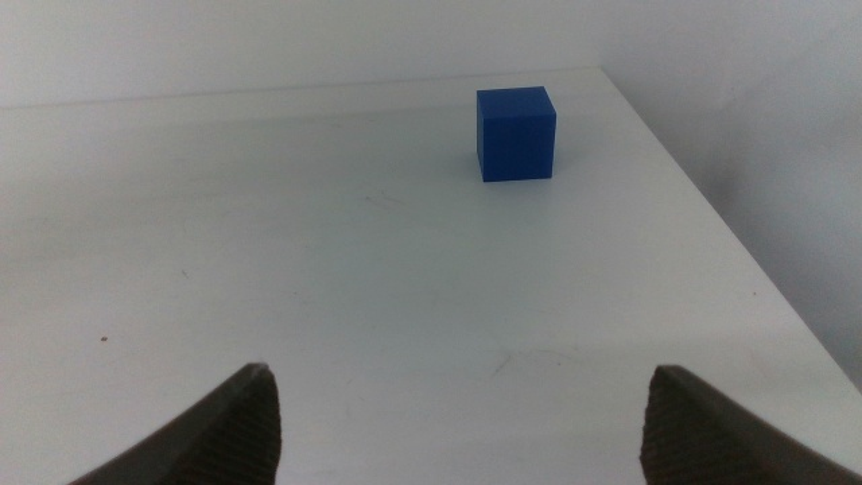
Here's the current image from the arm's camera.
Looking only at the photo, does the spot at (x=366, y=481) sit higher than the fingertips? no
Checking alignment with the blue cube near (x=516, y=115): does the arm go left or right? right
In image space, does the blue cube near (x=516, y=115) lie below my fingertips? no
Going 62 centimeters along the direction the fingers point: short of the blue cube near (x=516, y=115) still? no
